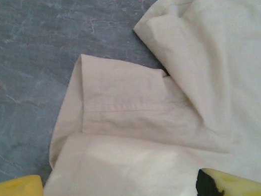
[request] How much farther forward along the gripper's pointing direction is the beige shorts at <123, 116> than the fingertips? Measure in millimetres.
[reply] Projected onto the approach axis, the distance from the fingertips to the beige shorts at <123, 116> comes to 150 mm.
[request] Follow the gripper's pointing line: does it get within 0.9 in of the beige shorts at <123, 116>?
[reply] nope
